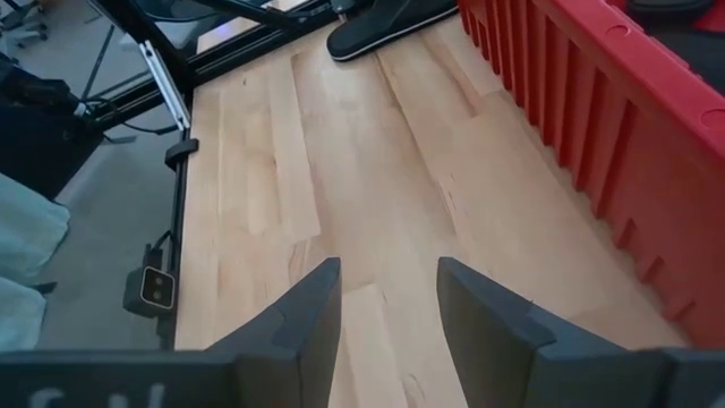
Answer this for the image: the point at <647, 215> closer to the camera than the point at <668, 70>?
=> no
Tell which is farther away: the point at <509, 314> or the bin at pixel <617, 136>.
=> the bin at pixel <617, 136>
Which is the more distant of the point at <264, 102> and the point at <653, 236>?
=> the point at <264, 102>
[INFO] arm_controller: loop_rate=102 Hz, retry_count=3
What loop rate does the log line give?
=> The log line gives a loop rate of 102 Hz.
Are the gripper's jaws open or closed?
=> The gripper is open.
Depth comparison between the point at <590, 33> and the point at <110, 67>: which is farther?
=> the point at <110, 67>
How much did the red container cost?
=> I can't tell from the photo.
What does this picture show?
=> A dark gripper is held over a light wooden tabletop, with a red ribbed plastic container on the right and a black object near the top.
